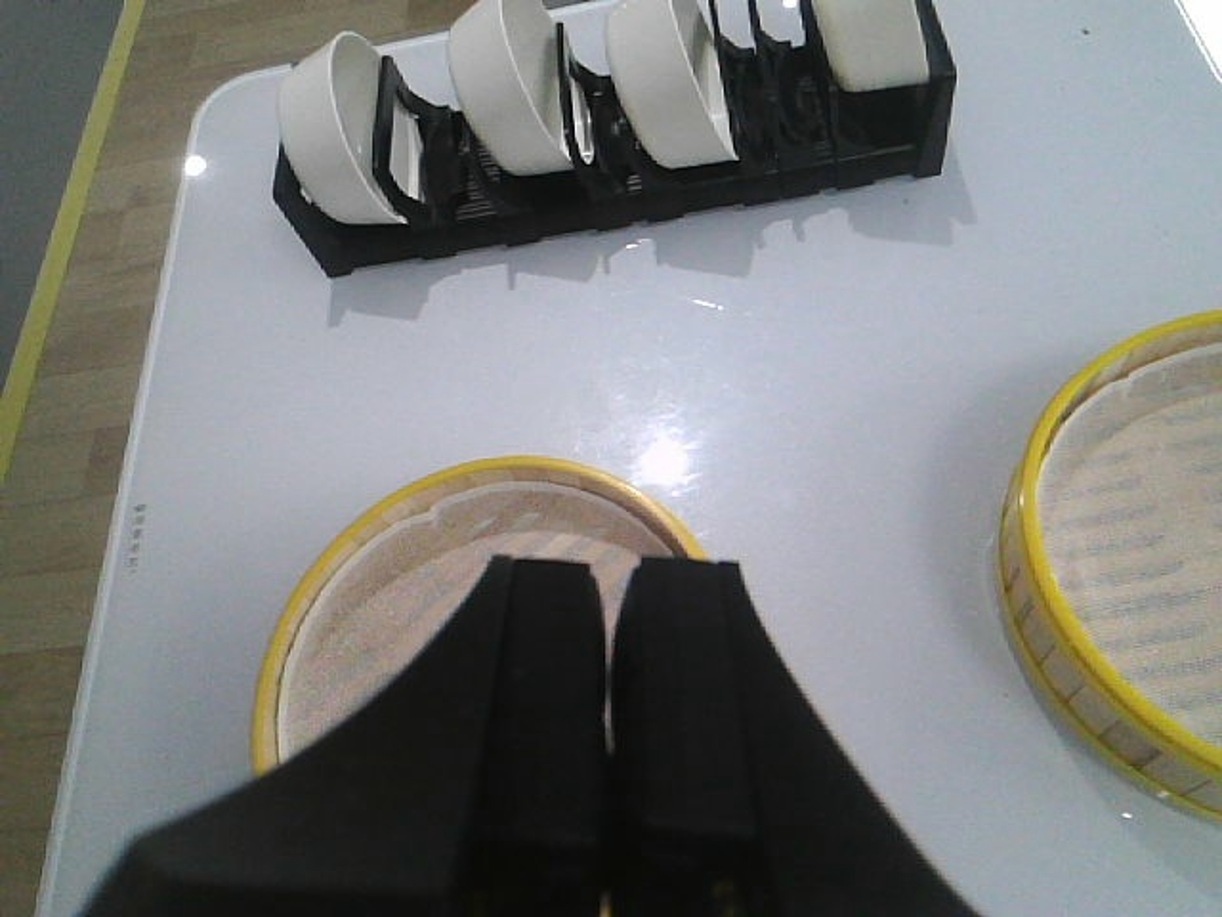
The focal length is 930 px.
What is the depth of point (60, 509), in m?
1.619
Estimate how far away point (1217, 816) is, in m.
0.383
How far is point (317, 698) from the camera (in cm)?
45.3
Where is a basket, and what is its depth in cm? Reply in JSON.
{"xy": [1129, 554], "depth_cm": 42.1}
